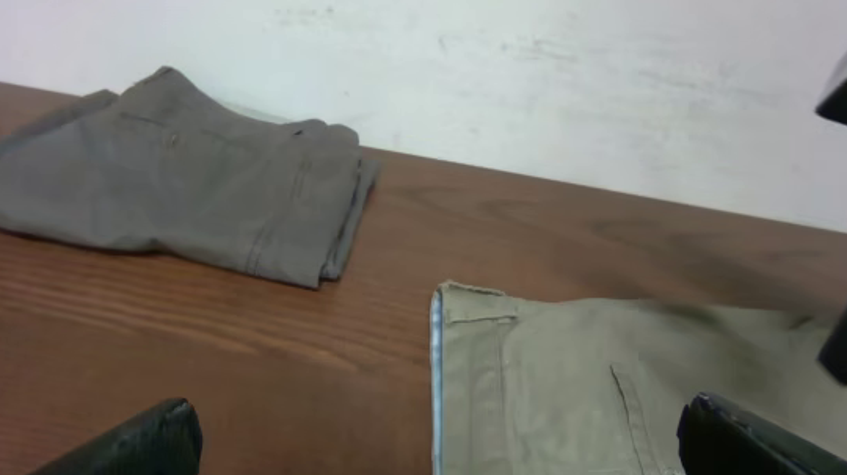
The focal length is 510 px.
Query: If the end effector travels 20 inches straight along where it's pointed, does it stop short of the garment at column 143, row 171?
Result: no
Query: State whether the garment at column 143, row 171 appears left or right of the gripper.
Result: left
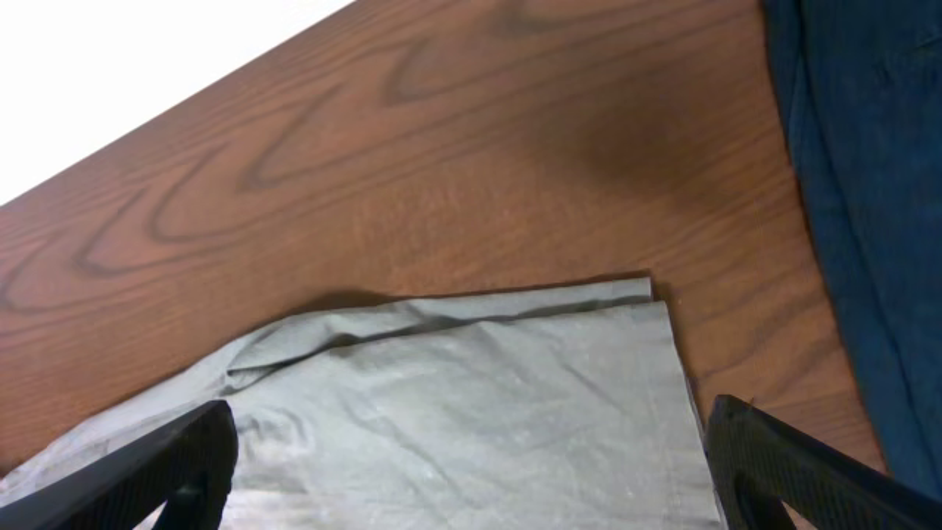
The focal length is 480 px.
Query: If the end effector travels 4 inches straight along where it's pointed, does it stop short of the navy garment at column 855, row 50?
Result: yes
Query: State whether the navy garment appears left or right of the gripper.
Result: right
